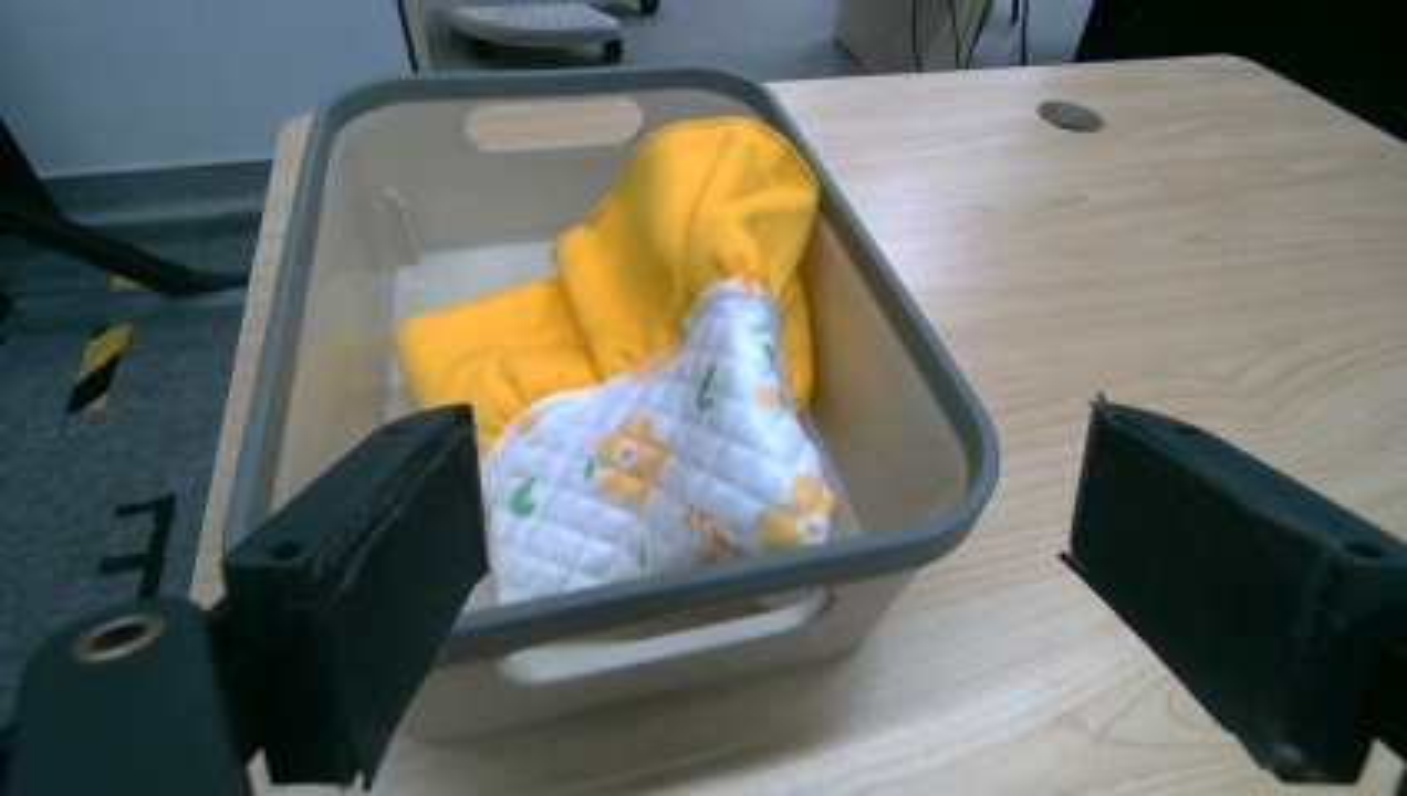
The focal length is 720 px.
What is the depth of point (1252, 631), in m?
0.068
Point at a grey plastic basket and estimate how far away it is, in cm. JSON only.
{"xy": [930, 406], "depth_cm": 22.2}
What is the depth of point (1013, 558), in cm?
27.6
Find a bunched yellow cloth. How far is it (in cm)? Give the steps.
Pixel: (665, 283)
Edges: (415, 397), (803, 324)
Size in pixels = √((803 − 415)² + (397 − 324)²) = 395 px
Real size ≈ 14.7 cm
Depth = focal length × real size ÷ size in pixels = 720 × 14.7 ÷ 395 = 26.8 cm
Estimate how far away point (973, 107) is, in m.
0.534
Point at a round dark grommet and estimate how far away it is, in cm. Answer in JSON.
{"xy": [1070, 114], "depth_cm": 53.9}
